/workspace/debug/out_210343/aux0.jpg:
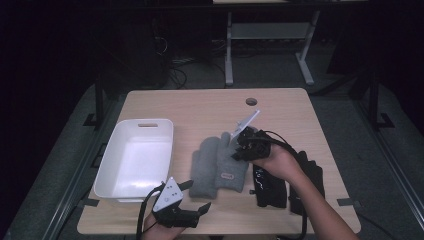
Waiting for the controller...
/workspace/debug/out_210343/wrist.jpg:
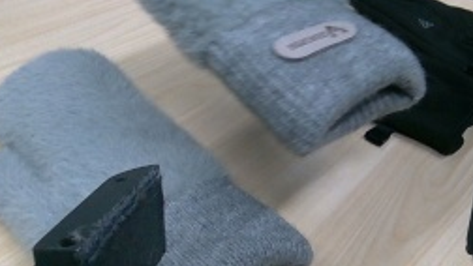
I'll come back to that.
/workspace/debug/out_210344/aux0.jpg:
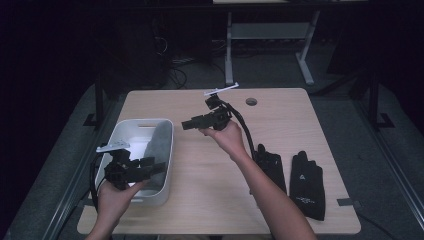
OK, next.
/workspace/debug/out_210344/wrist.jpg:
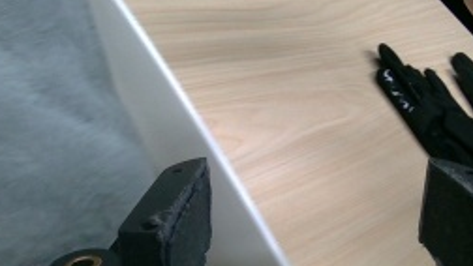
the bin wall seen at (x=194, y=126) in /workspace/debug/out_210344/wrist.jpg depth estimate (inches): 6
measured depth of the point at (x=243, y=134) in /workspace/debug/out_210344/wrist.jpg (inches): 12
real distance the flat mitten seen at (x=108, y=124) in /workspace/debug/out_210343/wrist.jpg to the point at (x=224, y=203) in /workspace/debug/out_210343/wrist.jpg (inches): 3
